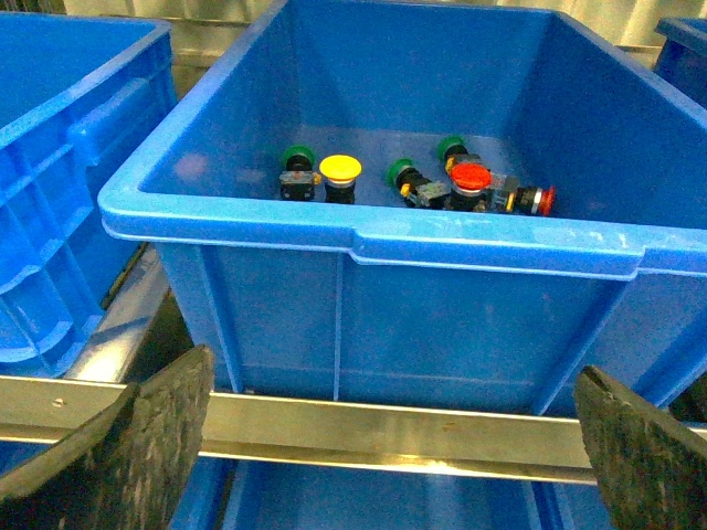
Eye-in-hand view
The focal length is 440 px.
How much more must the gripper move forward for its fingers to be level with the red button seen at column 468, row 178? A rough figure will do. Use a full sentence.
The forward offset of the red button seen at column 468, row 178 from the gripper's fingertips along the approach axis is 34 centimetres.

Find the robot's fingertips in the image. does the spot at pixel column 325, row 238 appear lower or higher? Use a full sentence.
The spot at pixel column 325, row 238 is higher in the image.

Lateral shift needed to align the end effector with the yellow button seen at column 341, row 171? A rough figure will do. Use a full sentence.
The left/right displacement of the yellow button seen at column 341, row 171 relative to the tool tip is 2 centimetres to the left.

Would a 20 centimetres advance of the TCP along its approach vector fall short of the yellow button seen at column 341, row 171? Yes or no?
Yes

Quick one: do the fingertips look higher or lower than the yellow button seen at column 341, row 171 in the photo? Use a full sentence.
In the photo, the fingertips appear lower than the yellow button seen at column 341, row 171.

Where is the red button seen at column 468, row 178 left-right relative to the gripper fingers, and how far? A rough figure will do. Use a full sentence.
Lining my fingers up with the red button seen at column 468, row 178 takes a sideways move of 11 centimetres to the right.

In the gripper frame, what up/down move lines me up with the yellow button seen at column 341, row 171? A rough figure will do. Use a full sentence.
The gripper's vertical error to the yellow button seen at column 341, row 171, expressed in its own frame, is 6 centimetres down.

